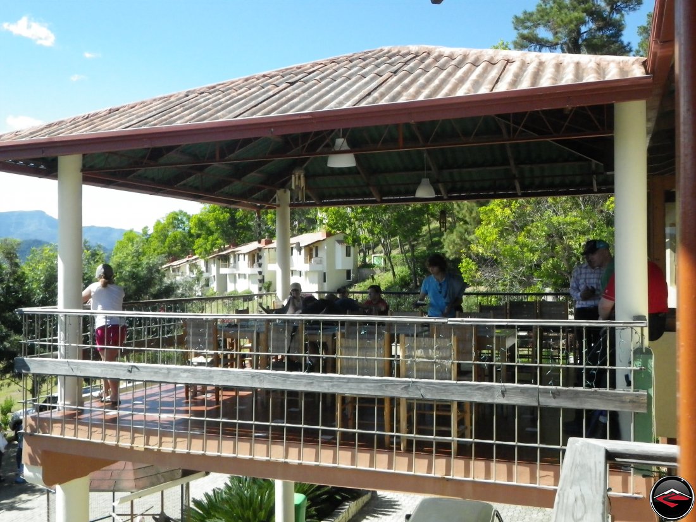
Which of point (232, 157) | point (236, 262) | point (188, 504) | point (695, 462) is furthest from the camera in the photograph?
point (236, 262)

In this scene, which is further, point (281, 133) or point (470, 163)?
point (470, 163)

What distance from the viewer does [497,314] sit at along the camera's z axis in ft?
32.4

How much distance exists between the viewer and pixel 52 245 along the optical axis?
133ft

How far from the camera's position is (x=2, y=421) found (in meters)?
23.8

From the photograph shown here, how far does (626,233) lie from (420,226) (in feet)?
105

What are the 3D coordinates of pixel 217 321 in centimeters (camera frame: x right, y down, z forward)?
(-160, 74, 764)

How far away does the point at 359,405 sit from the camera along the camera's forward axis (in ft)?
25.2

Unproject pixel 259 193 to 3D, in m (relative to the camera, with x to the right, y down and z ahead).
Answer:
(-1.89, -1.45, 13.35)

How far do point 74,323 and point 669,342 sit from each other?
24.2 feet

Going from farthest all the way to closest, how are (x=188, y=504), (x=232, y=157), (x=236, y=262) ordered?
(x=236, y=262) → (x=188, y=504) → (x=232, y=157)

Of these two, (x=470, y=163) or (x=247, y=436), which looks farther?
(x=470, y=163)

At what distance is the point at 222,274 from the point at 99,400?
197 ft

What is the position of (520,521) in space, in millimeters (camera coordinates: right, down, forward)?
(4226, 6390, 15305)

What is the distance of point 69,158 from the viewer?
26.3 feet

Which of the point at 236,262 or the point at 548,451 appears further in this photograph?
the point at 236,262

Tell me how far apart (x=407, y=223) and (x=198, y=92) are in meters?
28.3

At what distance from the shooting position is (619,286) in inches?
232

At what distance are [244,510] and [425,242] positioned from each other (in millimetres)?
34915

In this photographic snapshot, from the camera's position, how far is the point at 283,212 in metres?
13.2

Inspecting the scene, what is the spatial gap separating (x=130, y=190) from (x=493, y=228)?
48.1 ft

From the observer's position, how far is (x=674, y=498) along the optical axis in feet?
7.39

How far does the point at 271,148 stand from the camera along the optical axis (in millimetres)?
10461
